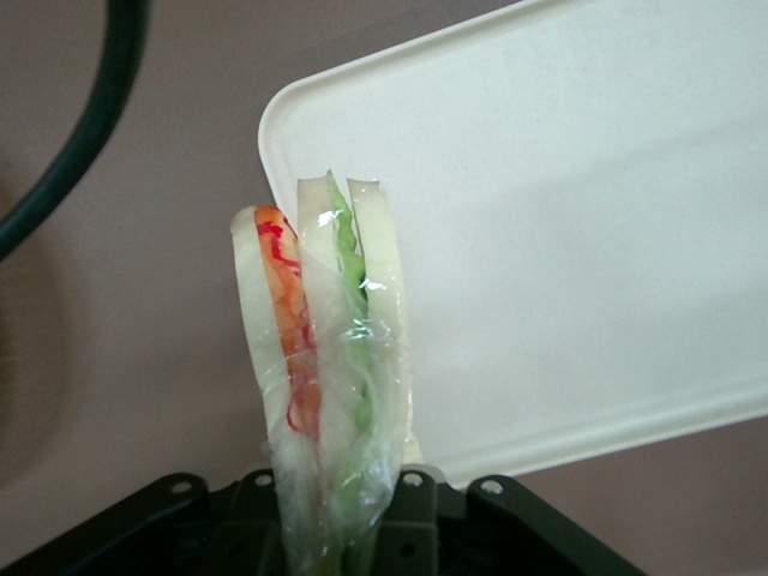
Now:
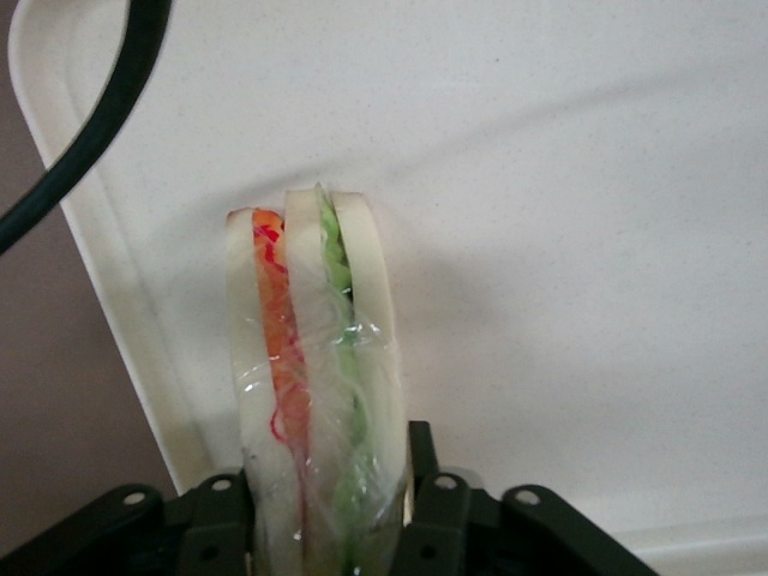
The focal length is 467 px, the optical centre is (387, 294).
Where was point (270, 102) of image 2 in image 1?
[405, 150]
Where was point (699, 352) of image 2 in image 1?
[669, 283]
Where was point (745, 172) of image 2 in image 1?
[683, 174]
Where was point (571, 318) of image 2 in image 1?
[591, 268]
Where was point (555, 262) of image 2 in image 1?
[578, 234]
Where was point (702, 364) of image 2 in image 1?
[672, 290]
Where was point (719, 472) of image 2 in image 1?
[690, 360]
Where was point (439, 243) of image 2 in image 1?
[508, 227]
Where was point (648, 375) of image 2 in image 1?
[640, 300]
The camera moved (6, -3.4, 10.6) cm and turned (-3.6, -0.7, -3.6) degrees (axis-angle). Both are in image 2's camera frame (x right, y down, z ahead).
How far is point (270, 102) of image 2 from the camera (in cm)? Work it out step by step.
In image 1: (405, 150)
Lens distortion: small
Without the rotation = (405, 150) rotated by (3.6, 0.7, 3.6) degrees = (421, 119)
Disparity in x = 421 - 270 = 151 px
Pixels from centre = 421 - 387 = 34 px
Depth = (focal length * move right - pixels from centre * move ahead) / disparity = (467 * 6 - 34 * 10.6) / 151 = (2802 - 360.4) / 151 = 2441.6 / 151 = 16.2 cm
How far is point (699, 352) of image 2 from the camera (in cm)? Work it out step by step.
In image 1: (669, 283)
Lens distortion: small
Without the rotation = (669, 283) rotated by (3.6, 0.7, 3.6) degrees = (679, 272)
Disparity in y = 272 - 352 = -80 px
Pixels from centre = 272 - 294 = -22 px
Depth = (focal length * move down - pixels from centre * move ahead) / disparity = (467 * (-3.4) - (-22) * 10.6) / (-80) = (-1587.8 - (-233.2)) / (-80) = -1354.6 / (-80) = 16.9 cm
